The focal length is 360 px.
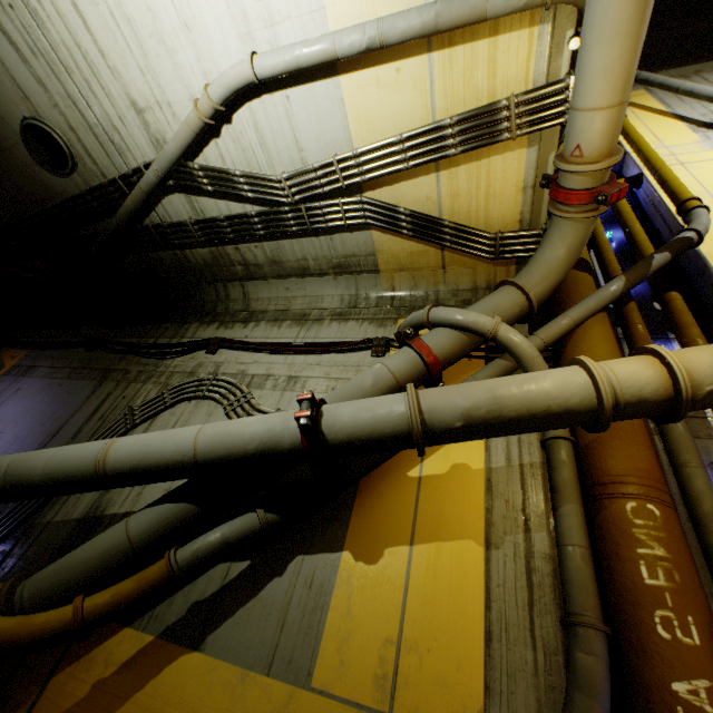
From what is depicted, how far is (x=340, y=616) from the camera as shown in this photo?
10.3 ft

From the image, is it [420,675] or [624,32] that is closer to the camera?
[420,675]

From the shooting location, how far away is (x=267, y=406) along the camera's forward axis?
506cm

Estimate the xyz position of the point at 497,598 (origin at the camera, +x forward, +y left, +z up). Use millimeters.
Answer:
(2969, -1174, -2018)

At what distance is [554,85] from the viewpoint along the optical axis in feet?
12.0

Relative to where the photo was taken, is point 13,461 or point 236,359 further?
point 236,359

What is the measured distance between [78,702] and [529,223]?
7042 millimetres

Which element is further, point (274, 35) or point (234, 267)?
point (234, 267)

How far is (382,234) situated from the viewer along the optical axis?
216 inches

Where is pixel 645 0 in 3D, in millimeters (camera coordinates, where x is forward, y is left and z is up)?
(2877, -2333, 2872)

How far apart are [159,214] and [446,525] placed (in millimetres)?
6552

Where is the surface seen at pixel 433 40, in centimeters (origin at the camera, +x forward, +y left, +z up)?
(374, -81, 332)

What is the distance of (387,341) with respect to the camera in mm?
5301

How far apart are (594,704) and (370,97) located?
5.81m

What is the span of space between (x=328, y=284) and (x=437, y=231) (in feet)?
7.12

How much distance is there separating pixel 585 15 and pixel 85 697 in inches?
293

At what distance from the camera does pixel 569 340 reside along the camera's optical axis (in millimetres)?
4426

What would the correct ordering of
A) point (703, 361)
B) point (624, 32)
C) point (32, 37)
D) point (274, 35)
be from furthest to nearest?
point (32, 37)
point (274, 35)
point (624, 32)
point (703, 361)

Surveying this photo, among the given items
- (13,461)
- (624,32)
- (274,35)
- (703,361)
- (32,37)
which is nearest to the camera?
(703,361)

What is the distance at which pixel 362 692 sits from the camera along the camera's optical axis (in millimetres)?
2758

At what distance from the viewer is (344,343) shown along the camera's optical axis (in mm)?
5492

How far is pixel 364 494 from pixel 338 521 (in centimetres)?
39

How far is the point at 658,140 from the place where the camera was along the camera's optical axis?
7.95 meters
